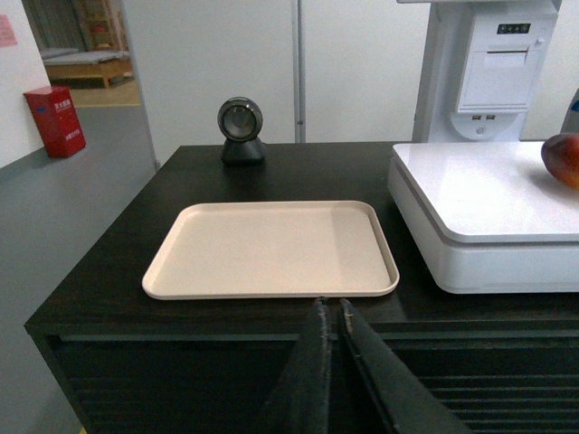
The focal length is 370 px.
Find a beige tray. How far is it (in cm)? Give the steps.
Pixel: (251, 249)
Opposite edges: (159, 251), (388, 248)
Span in pixels = √((388 − 159)² + (251 − 248)²) = 229 px
True span ≈ 30.5 cm
Depth = focal length × true span ÷ span in pixels = 370 × 30.5 ÷ 229 = 49.3 cm
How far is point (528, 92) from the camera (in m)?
0.60
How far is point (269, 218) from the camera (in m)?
0.57
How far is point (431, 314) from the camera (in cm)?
38.8
